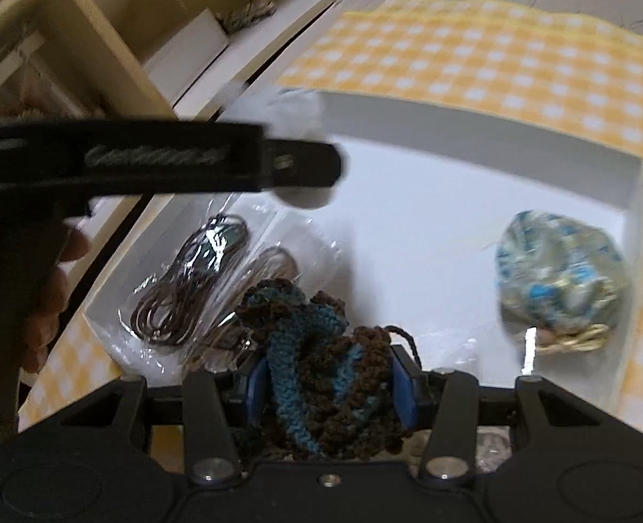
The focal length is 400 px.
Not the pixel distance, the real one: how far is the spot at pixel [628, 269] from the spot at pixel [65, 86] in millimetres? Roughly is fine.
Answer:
561
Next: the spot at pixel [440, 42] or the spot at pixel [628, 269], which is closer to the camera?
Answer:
spot at pixel [628, 269]
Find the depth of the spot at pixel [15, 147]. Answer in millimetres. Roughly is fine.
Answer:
72
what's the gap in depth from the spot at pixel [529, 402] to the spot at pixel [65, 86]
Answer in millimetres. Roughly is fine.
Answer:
300
